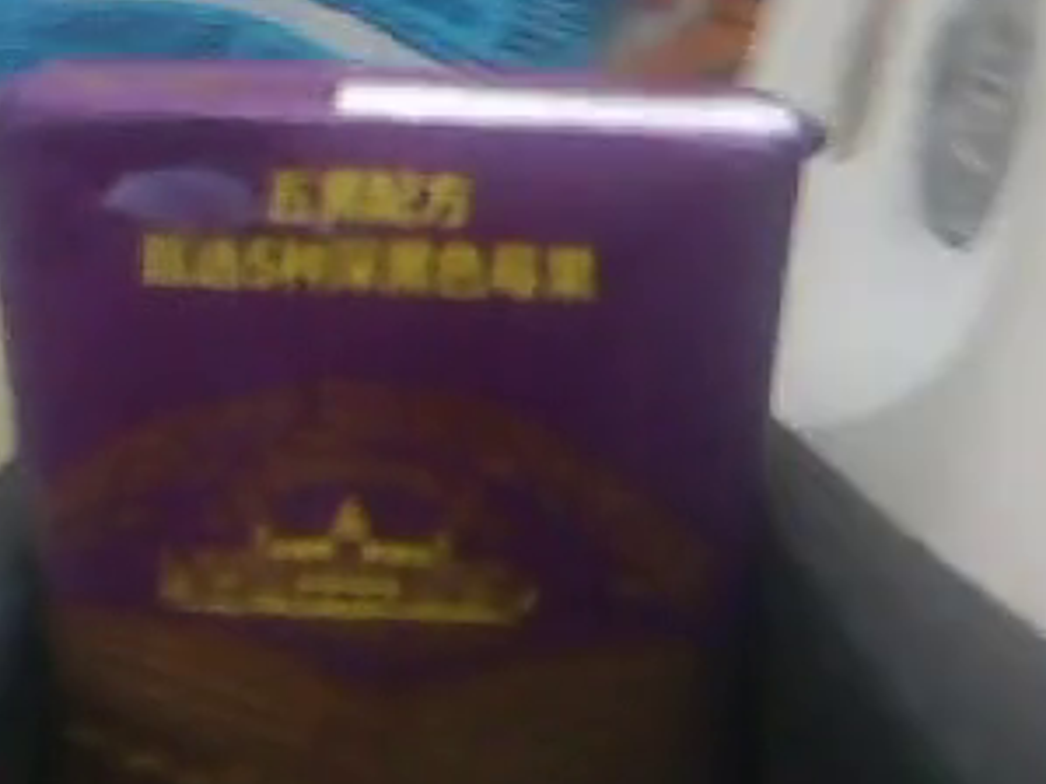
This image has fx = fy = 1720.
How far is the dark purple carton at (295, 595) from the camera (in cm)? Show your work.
Real size: about 4.0 cm
Opposite edges: (43, 595), (739, 595)
Size in pixels = 739 - 43 = 696 px
Depth = focal length * real size / size in pixels = 1720 * 4.0 / 696 = 9.9 cm
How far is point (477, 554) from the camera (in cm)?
9.6
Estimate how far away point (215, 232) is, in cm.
9.3
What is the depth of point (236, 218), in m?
0.092
